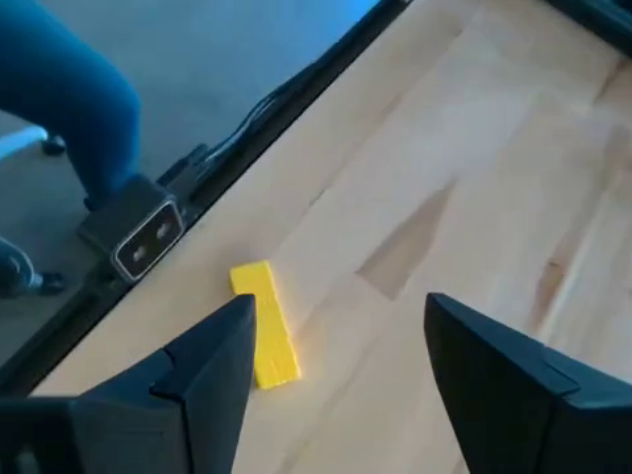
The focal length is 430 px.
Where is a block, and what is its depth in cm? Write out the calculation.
Location: (266, 327)
Opposite edges: (249, 264), (280, 387)
Size in pixels = √((280 − 249)² + (387 − 264)²) = 127 px
Physical size ≈ 7.2 cm
Depth = focal length × physical size / size in pixels = 430 × 7.2 / 127 = 24.4 cm
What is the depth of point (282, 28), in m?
0.351
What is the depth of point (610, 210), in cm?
33.9
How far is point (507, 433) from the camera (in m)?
0.071
